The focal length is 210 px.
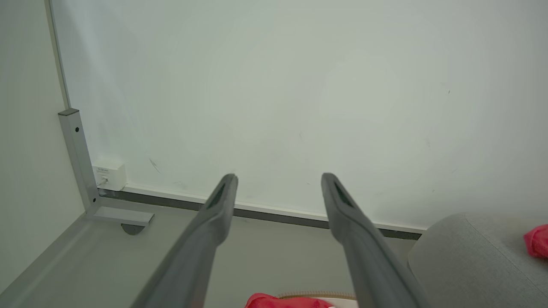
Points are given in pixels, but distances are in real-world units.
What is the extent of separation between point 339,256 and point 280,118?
1.760 feet

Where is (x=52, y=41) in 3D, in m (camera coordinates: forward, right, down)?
(0.407, -0.473, -0.260)

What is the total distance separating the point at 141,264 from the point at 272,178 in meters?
0.472

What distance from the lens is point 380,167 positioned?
0.731 metres

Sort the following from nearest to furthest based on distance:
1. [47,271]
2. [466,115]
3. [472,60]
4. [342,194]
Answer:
[342,194] → [47,271] → [472,60] → [466,115]

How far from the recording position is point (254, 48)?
55.3 cm

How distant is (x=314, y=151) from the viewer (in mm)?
696

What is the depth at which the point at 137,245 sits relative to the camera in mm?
631

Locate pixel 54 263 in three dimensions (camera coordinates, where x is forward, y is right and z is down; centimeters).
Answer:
(52.3, -59.5, 27.0)

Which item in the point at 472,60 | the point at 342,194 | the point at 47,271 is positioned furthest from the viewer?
the point at 472,60

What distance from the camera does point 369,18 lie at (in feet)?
1.712

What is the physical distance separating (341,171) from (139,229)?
702 mm

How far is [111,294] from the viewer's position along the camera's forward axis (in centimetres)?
50.1

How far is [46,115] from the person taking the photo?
42.9 cm

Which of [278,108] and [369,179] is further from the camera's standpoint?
[369,179]

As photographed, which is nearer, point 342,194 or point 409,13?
point 342,194

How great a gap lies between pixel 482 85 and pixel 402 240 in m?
0.638

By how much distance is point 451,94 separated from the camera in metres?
0.613

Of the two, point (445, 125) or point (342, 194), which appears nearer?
point (342, 194)

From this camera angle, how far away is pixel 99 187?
0.694 meters

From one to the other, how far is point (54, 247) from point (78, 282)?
0.367 feet

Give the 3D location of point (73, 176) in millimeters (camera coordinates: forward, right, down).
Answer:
(533, -536, 33)

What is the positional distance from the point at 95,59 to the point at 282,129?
0.566 metres
